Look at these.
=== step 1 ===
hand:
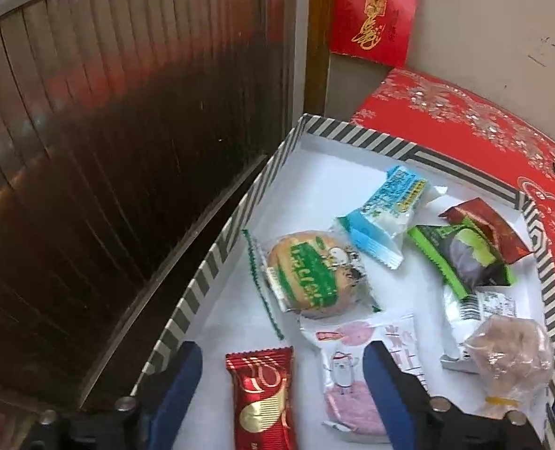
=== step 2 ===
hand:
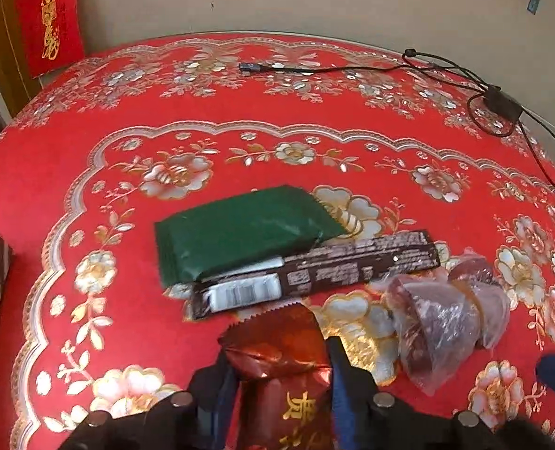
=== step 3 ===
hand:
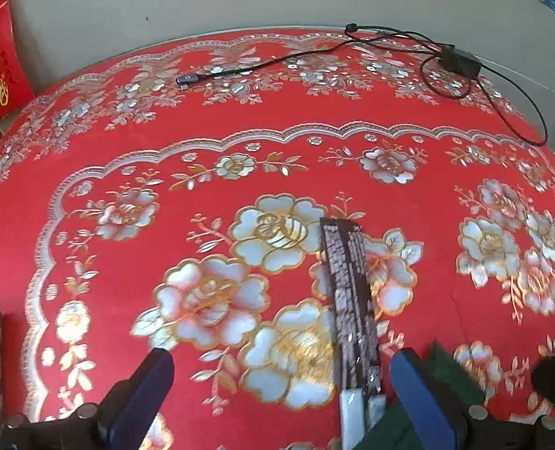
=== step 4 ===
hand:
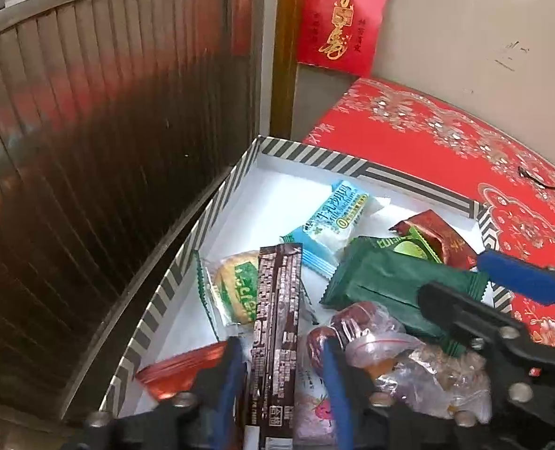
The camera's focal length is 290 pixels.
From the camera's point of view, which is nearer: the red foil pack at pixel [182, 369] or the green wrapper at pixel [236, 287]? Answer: The red foil pack.
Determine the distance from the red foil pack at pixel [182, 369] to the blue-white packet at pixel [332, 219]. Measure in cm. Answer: Roughly 13.7 cm.
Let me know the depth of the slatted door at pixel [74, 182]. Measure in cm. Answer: Roughly 25.5 cm.
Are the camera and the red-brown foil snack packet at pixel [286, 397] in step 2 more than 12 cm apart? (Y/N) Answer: N.
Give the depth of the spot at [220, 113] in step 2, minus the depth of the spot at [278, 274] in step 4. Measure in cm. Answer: 8.1 cm.
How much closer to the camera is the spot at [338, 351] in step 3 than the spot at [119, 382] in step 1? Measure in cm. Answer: 19.5 cm.
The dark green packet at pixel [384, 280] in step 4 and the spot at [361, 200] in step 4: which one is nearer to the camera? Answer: The dark green packet at pixel [384, 280] in step 4.
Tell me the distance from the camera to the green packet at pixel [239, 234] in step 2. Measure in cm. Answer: Roughly 14.3 cm.
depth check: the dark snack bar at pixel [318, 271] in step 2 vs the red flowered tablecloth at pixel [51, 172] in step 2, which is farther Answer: The red flowered tablecloth.
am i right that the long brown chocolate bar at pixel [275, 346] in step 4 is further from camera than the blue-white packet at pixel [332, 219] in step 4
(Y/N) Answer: N.
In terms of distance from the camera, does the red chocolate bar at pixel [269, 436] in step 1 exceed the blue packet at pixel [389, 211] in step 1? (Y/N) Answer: N.
